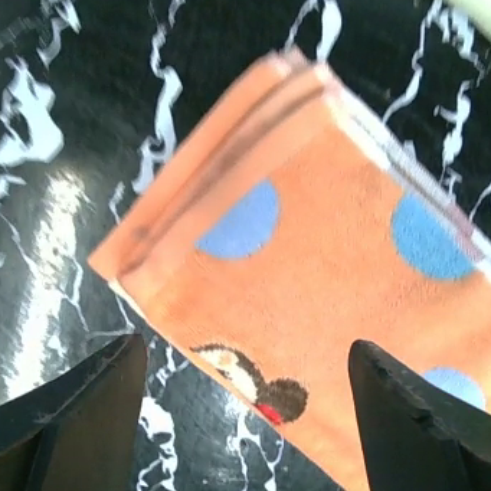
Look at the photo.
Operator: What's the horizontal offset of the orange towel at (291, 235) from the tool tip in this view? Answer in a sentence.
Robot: My estimate is 1.7 centimetres right.
